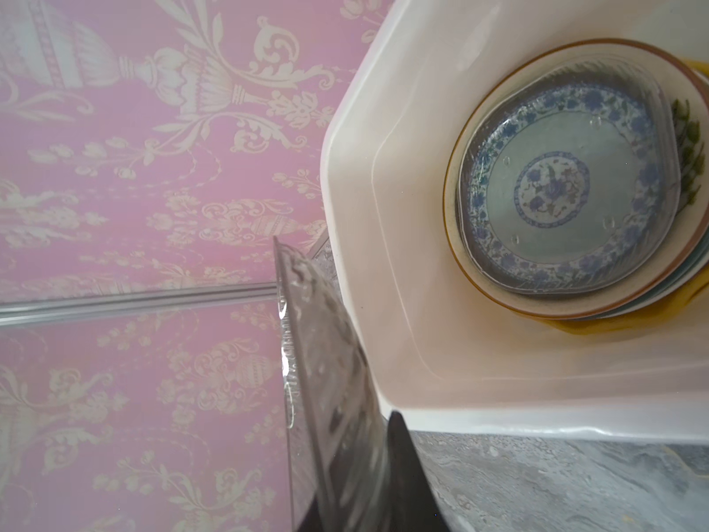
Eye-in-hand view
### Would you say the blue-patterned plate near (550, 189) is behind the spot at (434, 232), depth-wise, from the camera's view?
nope

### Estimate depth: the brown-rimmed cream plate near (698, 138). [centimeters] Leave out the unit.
14.7

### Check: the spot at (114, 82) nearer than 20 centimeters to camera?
nope

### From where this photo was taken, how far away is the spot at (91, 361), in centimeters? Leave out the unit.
68.9

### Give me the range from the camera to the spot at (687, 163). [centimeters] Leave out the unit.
15.2

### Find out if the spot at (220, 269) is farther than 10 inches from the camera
yep

